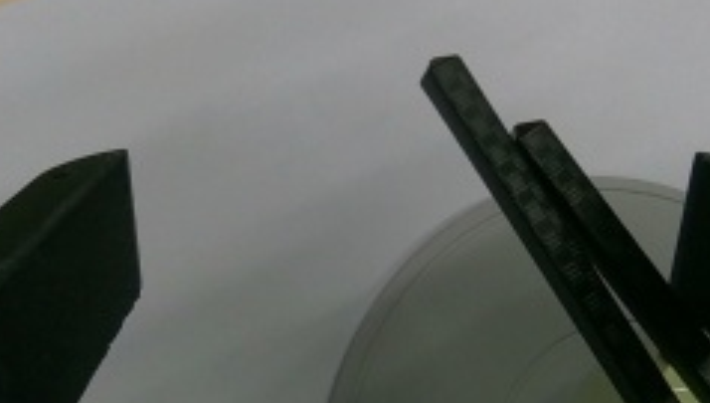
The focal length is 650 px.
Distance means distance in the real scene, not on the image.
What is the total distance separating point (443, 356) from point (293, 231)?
0.048m

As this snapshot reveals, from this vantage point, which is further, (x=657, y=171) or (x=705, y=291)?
(x=657, y=171)

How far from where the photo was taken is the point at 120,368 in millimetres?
152

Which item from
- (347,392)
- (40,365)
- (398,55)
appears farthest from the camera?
(398,55)

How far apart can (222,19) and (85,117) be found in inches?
1.79

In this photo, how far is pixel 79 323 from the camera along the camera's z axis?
3.09 inches

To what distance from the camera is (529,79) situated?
0.620 feet

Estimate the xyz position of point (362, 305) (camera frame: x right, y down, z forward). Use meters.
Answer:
(0.002, 0.026, 0.165)

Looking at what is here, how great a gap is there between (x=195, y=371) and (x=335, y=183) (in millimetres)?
57

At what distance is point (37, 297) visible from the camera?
69mm

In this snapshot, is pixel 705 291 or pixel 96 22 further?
pixel 96 22

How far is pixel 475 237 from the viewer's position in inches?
6.73

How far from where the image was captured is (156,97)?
0.168 m

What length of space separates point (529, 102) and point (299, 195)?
0.073 metres

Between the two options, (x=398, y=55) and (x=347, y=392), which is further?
(x=398, y=55)

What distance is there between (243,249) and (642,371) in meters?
0.100

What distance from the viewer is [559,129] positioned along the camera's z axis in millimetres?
187

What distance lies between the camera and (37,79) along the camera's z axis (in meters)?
0.164

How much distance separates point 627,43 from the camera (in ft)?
0.650

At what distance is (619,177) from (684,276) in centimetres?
9.5

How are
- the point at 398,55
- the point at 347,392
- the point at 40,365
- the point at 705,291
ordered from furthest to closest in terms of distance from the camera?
the point at 398,55 > the point at 347,392 > the point at 705,291 > the point at 40,365

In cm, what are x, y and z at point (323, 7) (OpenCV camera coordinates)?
(-0.9, -5.6, 18.3)

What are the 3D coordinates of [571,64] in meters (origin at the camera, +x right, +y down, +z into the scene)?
(0.065, -0.042, 0.192)
